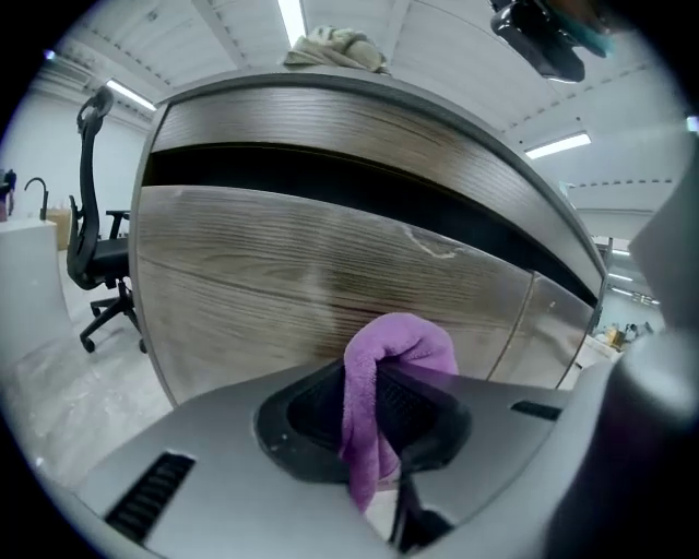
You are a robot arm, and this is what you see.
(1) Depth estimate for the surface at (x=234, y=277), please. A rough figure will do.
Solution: 4in
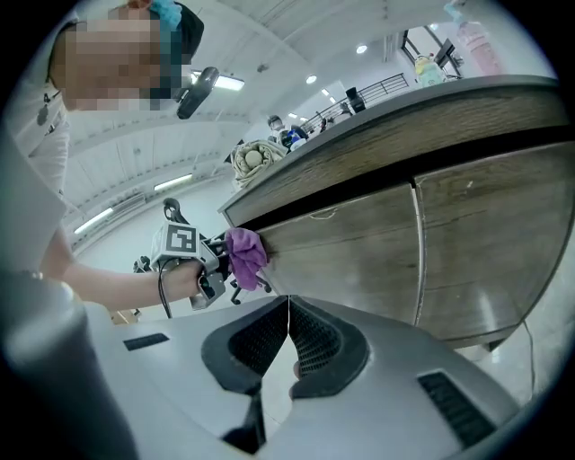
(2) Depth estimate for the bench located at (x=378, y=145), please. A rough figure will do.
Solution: 5in
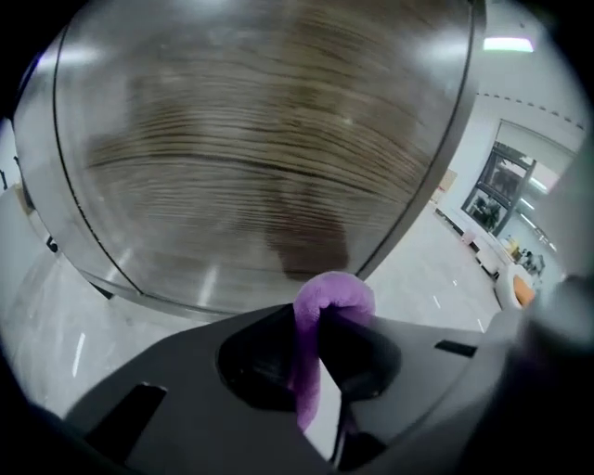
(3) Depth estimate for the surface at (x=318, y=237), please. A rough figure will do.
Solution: 5in
